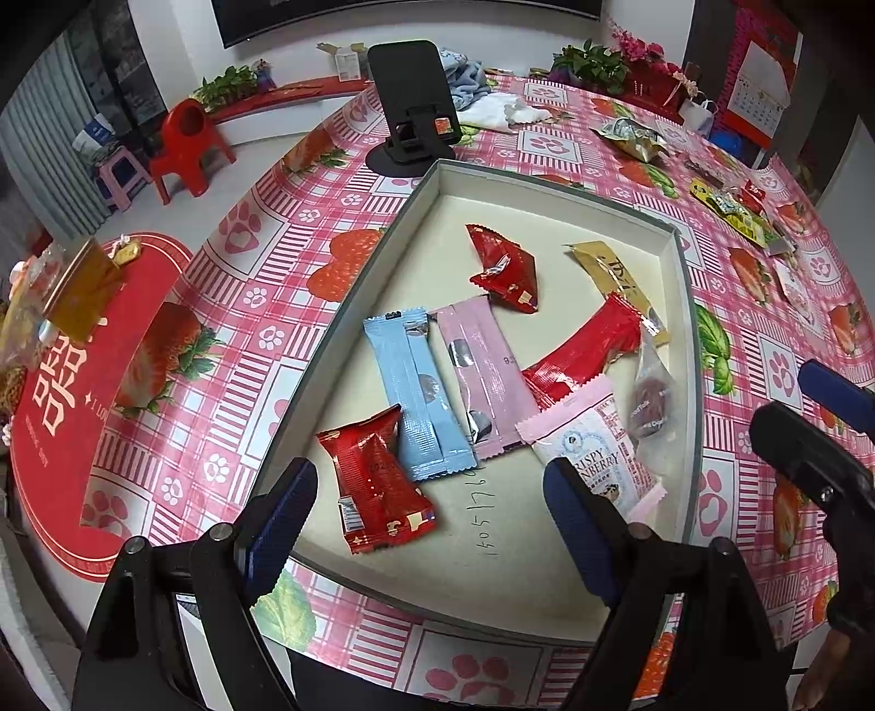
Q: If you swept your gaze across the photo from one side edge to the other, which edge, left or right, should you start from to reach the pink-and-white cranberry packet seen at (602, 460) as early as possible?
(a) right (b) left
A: (a)
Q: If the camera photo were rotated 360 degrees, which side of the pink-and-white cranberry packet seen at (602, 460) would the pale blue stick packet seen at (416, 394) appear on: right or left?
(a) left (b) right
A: (a)
